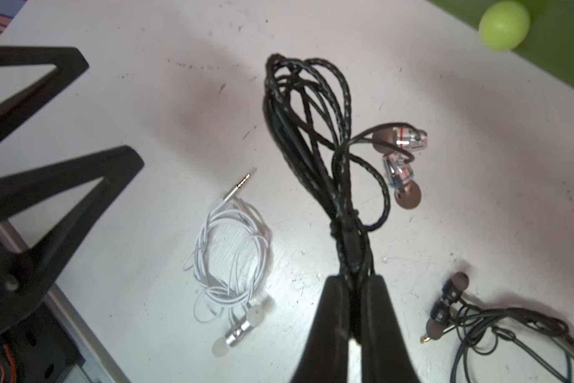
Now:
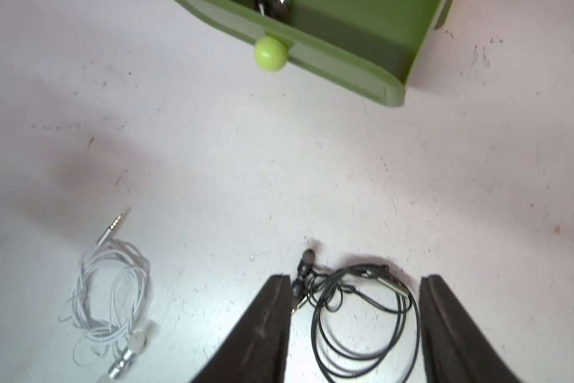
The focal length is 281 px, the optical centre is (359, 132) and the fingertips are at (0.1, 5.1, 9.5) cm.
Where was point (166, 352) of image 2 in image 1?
[280, 333]
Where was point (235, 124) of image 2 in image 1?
[378, 100]
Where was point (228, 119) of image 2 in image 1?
[370, 93]
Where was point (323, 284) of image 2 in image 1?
[474, 318]
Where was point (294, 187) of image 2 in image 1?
[443, 190]
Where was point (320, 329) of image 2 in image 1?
[464, 369]
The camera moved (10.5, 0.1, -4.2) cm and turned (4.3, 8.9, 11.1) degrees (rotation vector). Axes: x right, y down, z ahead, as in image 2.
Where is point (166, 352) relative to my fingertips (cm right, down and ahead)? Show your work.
Match in image 1: (280, 333)
Lens distortion: small
Corrected for the turn = (280, 333) rotated by (-4.3, -8.9, -11.1) degrees = (272, 395)
Disparity in x = 272 − 166 = 106 px
Pixels from centre = 272 − 359 = -87 px
Depth = (focal length × move right − pixels from centre × move ahead) ÷ disparity = (281 × 10.5 − (-87) × (-4.2)) ÷ 106 = (2950.5 − 365.4) ÷ 106 = 2585.1 ÷ 106 = 24.4 cm
Right of the camera ≈ -16.9 cm
Down from the camera ≈ 17.9 cm
Offset = (right, down, depth) − fingertips = (-16.9, 17.9, 24.4) − (0.1, 5.1, 9.5) = (-17.0, 12.8, 14.9) cm
If I closed now, would that point be between the fingertips? no
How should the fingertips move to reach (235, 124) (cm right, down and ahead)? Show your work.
Match in image 1: (378, 100)
Lens distortion: small
Corrected for the turn = (378, 100) rotated by (-4.3, -8.9, -11.1) degrees = (330, 122)
Disparity in x = 330 − 235 = 95 px
Pixels from centre = 330 − 359 = -29 px
Depth = (focal length × move right − pixels from centre × move ahead) ÷ disparity = (281 × 10.5 − (-29) × (-4.2)) ÷ 95 = (2950.5 − 121.8) ÷ 95 = 2828.7 ÷ 95 = 29.8 cm
Right of the camera = (x − centre x) × depth ÷ focal length = (235 − 359) × 29.8 ÷ 281 = -13.2 cm
Down from the camera = (y − centre y) × depth ÷ focal length = (124 − 132) × 29.8 ÷ 281 = -0.8 cm
Offset = (right, down, depth) − fingertips = (-13.2, -0.8, 29.8) − (0.1, 5.1, 9.5) = (-13.3, -5.9, 20.3) cm
If I closed now, would that point be between the fingertips? no
